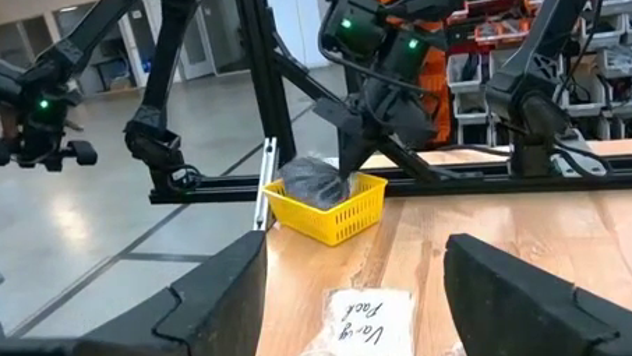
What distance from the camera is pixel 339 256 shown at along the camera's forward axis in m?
0.544

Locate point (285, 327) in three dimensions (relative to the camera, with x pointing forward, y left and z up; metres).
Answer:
(0.441, 0.030, -0.146)

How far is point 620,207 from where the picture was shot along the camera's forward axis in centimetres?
53.3

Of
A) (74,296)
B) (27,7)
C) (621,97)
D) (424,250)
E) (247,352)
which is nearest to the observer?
(247,352)

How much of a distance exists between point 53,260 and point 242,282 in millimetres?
2932

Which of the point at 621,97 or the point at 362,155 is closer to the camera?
the point at 362,155

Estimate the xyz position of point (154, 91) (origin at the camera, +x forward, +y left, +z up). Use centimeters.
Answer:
(73.1, 26.5, 14.2)

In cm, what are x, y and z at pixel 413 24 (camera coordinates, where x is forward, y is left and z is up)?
(53.7, -11.6, 18.3)

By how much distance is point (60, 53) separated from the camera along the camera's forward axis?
23.59 inches

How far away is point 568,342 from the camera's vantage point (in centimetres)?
6.3

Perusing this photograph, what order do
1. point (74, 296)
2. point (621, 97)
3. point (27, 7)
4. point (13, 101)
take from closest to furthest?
1. point (13, 101)
2. point (621, 97)
3. point (74, 296)
4. point (27, 7)

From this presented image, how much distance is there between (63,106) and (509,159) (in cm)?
63.4

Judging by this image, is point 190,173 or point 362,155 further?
point 190,173

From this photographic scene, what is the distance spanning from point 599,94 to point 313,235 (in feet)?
6.243

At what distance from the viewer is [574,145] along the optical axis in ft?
2.056

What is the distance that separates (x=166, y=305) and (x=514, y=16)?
2299mm

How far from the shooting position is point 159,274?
222.3 centimetres

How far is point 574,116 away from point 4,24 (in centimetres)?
534.9

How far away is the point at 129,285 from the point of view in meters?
2.176

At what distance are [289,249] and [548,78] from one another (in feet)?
1.282

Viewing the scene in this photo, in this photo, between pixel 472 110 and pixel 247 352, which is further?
pixel 472 110

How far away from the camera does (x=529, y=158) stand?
1.993ft

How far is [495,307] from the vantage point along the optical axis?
8.2cm
